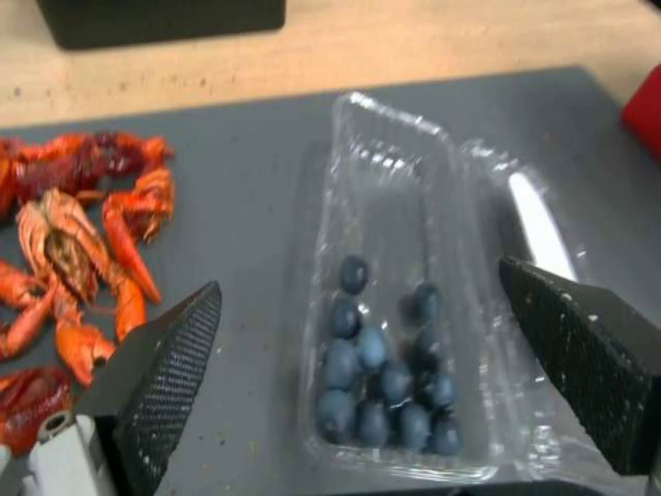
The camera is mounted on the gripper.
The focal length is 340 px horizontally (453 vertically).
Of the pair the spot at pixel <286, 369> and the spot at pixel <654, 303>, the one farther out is the spot at pixel <654, 303>.
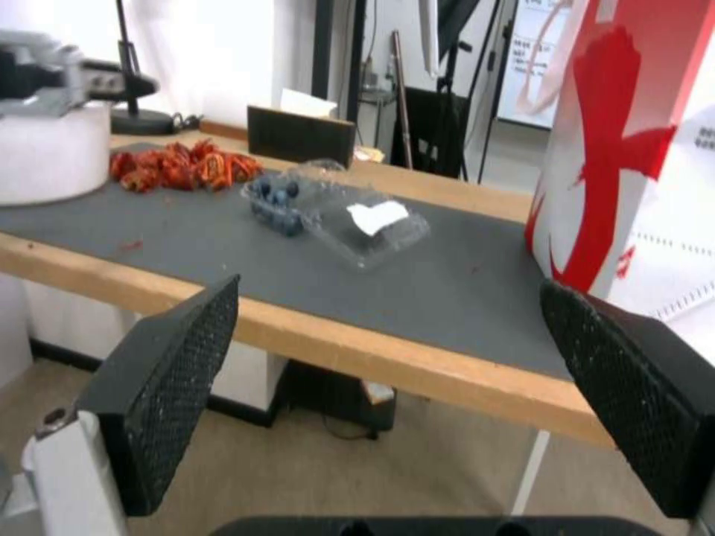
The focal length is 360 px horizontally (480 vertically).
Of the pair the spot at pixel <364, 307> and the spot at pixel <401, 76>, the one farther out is the spot at pixel <401, 76>.
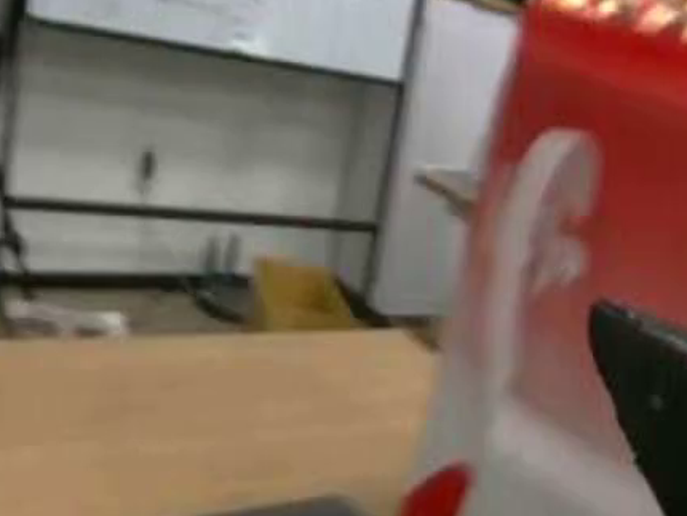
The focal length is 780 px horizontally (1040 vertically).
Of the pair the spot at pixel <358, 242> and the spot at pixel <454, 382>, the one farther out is the spot at pixel <358, 242>.
